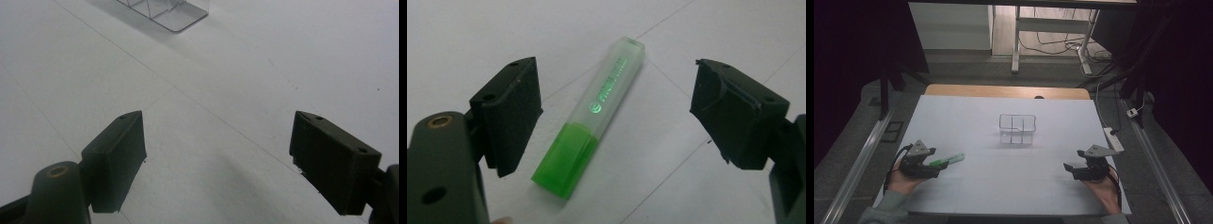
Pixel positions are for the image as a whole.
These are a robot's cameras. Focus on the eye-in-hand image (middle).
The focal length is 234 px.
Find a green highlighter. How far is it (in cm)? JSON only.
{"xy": [591, 118], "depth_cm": 14.9}
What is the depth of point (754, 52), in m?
0.187
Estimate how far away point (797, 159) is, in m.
0.063
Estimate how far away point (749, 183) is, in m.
0.143
